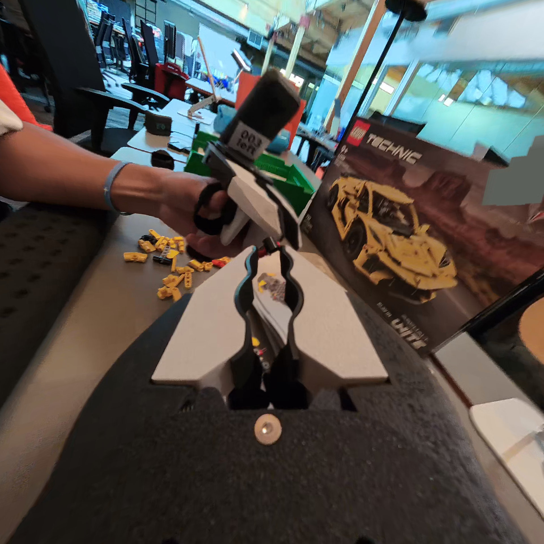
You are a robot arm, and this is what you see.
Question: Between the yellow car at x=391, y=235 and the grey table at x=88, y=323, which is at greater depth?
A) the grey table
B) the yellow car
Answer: B)

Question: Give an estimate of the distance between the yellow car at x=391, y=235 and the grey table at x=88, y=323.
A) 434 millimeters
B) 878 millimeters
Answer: A)

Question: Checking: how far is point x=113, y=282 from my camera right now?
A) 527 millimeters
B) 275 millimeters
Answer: B)

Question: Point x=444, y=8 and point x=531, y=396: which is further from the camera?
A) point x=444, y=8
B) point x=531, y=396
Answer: A)

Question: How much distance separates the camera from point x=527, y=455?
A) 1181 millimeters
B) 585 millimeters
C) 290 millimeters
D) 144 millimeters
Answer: C)

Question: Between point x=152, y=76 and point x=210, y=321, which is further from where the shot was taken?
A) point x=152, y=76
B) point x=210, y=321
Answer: A)

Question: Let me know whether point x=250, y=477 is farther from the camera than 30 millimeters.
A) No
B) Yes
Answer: B)

